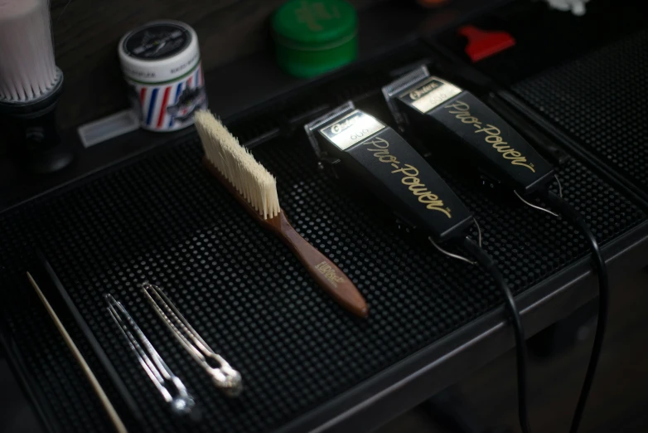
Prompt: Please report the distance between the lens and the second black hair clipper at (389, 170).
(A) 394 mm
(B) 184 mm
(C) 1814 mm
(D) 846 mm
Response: D

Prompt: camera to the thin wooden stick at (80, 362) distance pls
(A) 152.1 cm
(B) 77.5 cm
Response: B

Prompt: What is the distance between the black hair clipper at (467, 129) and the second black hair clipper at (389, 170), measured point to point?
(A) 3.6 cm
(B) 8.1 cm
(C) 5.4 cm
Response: B

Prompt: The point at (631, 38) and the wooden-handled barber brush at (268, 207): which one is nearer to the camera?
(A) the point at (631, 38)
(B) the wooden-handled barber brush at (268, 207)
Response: B

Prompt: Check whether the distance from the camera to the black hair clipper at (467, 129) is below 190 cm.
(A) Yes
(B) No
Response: A

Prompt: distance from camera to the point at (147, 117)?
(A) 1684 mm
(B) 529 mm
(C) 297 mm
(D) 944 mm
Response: D

